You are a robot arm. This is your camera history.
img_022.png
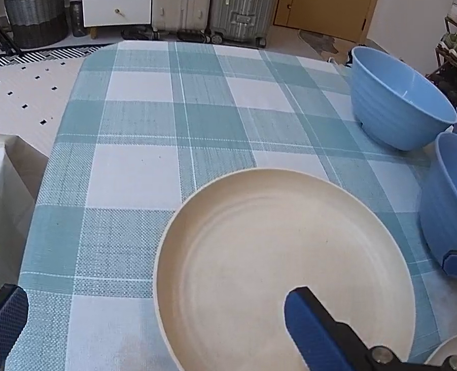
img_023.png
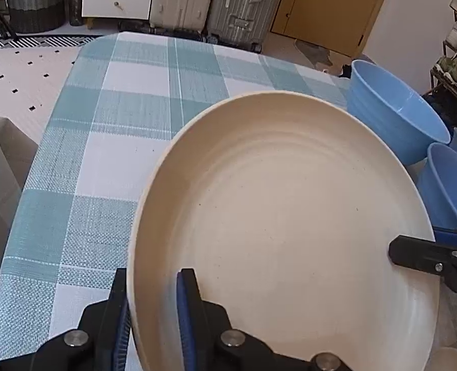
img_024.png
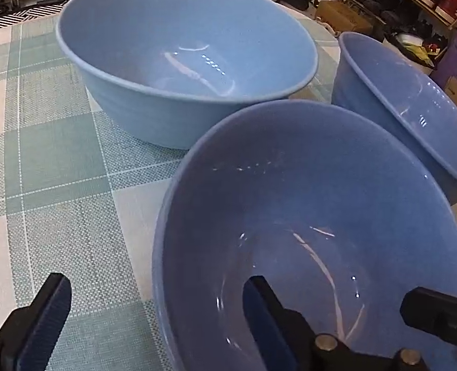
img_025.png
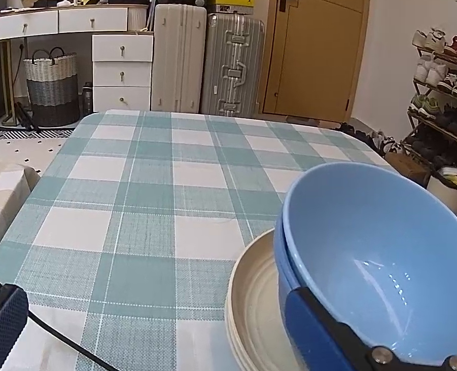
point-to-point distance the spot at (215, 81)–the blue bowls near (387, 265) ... 2077 millimeters
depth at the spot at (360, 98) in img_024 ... 225 millimeters
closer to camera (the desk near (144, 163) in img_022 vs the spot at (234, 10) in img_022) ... the desk near (144, 163) in img_022
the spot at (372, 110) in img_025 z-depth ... 3354 millimeters
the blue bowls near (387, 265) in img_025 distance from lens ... 288 millimeters
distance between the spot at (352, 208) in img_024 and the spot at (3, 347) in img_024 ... 229 millimeters
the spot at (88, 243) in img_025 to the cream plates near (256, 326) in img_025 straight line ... 202 millimeters
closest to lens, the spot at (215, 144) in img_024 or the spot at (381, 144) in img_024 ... the spot at (215, 144) in img_024
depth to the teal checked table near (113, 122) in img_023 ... 338 millimeters
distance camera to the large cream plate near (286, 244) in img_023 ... 179 millimeters
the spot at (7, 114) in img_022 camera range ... 1162 millimeters
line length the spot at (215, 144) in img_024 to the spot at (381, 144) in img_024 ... 122 millimeters
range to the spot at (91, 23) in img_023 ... 1750 millimeters
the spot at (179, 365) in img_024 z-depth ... 96 millimeters
